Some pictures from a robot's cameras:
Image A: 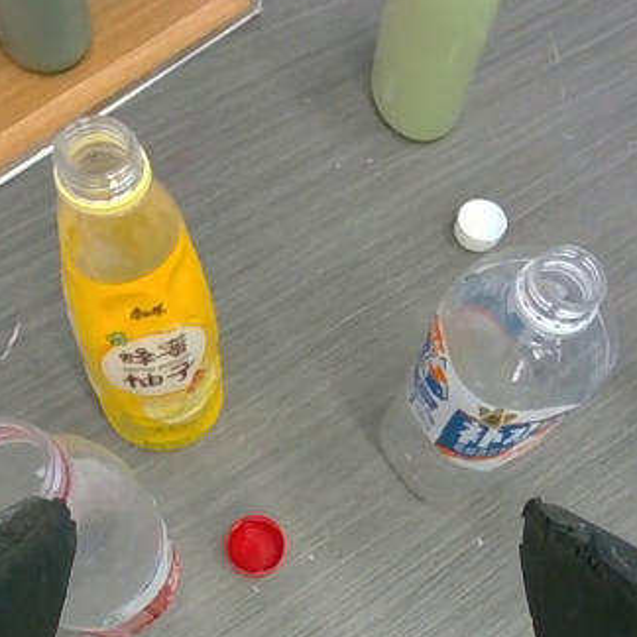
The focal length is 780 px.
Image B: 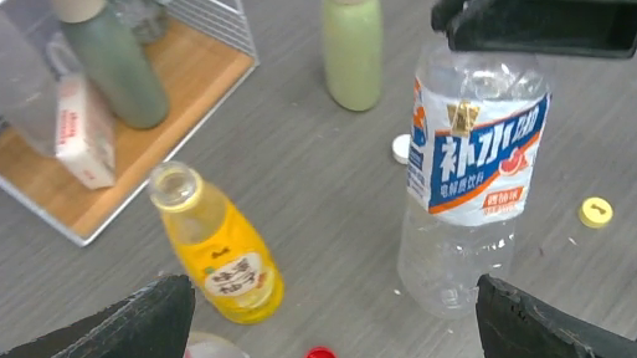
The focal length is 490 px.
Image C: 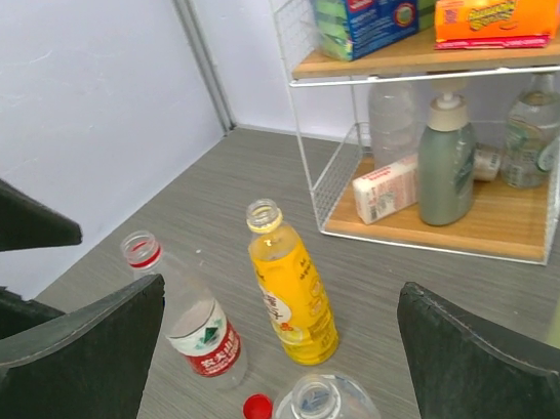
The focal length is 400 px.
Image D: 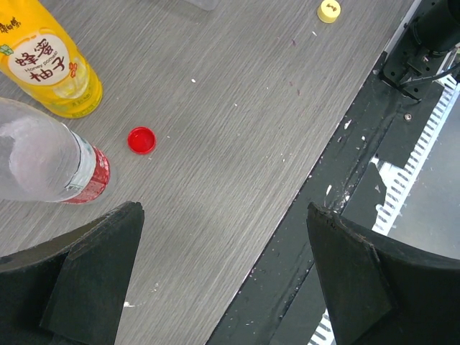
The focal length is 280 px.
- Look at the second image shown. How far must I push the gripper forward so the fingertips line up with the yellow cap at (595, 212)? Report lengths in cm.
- About 24.4cm
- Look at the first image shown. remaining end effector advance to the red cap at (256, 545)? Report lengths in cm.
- About 13.6cm
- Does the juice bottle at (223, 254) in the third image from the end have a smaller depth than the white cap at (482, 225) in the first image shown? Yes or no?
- Yes
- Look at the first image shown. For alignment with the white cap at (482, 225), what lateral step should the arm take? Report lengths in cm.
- Right: 11.3cm
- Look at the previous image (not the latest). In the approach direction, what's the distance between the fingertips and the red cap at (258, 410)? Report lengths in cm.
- About 5.6cm
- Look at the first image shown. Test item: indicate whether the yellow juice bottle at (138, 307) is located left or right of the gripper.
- Left
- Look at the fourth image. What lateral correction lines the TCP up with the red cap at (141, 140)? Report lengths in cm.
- Left: 10.1cm
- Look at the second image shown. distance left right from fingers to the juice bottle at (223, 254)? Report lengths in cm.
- Left: 8.0cm
